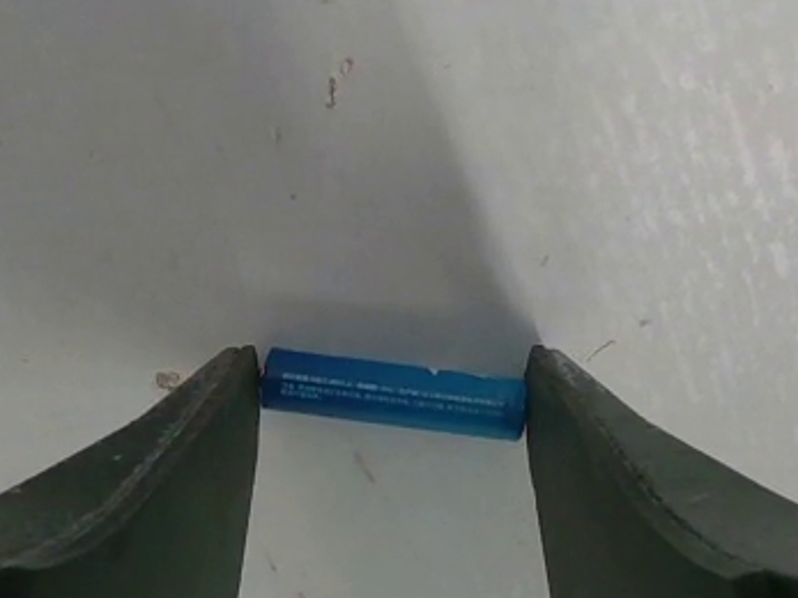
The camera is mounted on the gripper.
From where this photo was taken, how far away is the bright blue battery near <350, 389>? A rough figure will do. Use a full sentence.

The bright blue battery near <350, 389> is at a depth of 15 cm.

